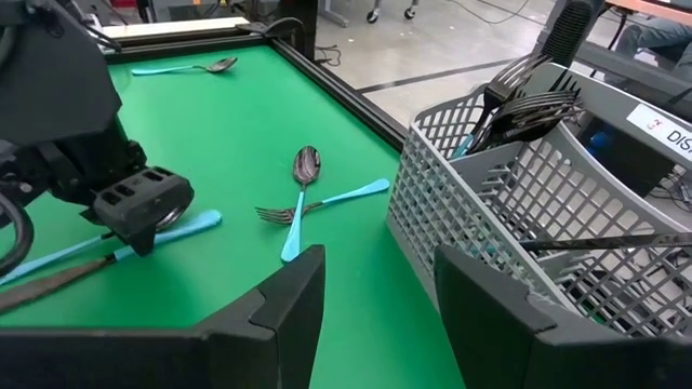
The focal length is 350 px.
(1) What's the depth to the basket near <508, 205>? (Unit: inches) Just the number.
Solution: 13.1
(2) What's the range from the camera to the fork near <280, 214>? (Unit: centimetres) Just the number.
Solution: 38.6
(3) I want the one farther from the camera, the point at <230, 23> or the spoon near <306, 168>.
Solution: point at <230, 23>
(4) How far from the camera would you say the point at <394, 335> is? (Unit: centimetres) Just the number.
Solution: 30.5
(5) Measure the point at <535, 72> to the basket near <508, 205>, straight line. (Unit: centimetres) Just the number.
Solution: 12.0
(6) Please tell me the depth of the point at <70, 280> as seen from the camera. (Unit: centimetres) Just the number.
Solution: 30.1
